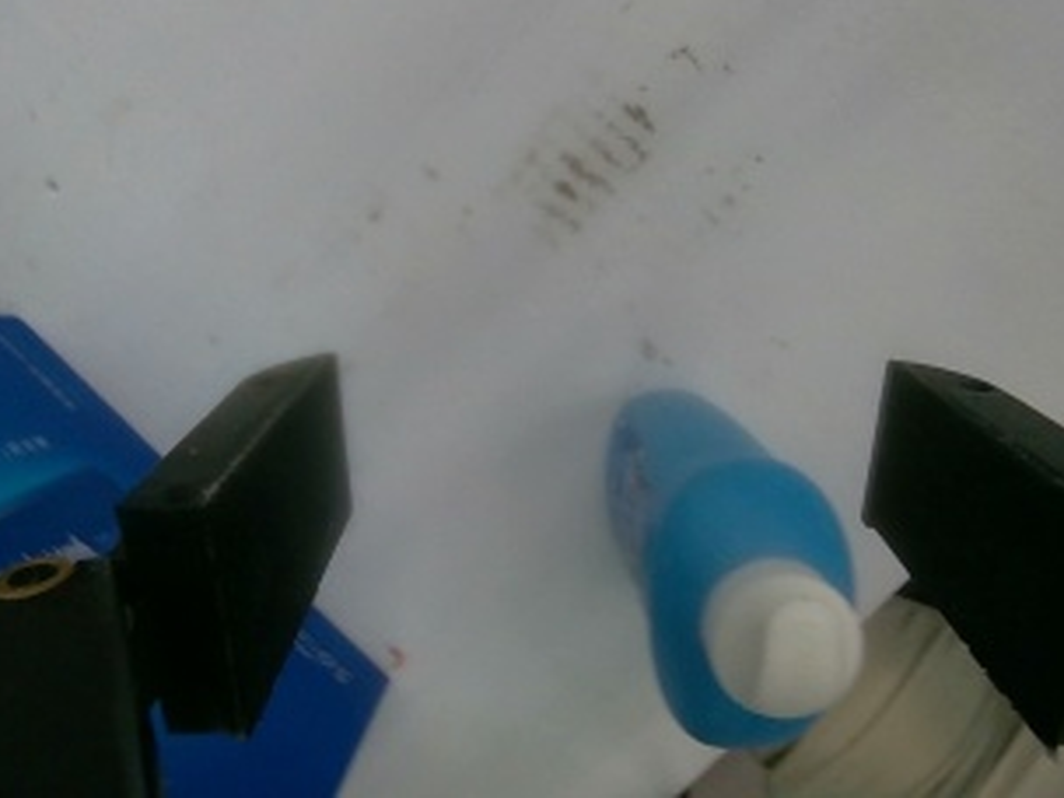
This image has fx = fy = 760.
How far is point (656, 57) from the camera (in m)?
0.334
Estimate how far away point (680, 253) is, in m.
0.342
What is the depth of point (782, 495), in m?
0.186
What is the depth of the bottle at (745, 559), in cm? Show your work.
Real size ≈ 5.1 cm
Edge pixels: (643, 590), (841, 530)
Size in the image = sqrt((841 - 643)^2 + (590 - 530)^2) = 207 px
Depth = focal length * real size / size in the image = 760 * 5.1 / 207 = 18.7 cm
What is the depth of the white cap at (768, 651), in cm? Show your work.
Real size ≈ 3.1 cm
Edge pixels: (728, 693), (831, 589)
Size in the image = sqrt((831 - 728)^2 + (693 - 589)^2) = 146 px
Depth = focal length * real size / size in the image = 760 * 3.1 / 146 = 16.1 cm
